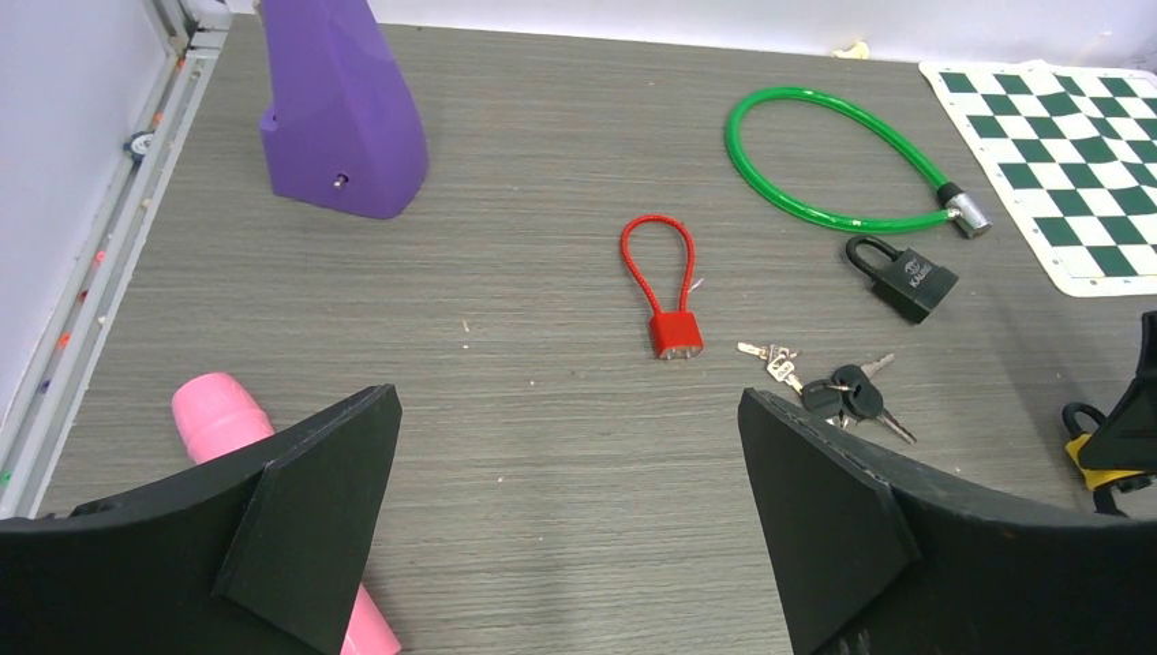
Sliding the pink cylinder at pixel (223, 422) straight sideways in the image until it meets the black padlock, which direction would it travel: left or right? right
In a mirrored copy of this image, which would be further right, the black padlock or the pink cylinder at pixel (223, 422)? the pink cylinder
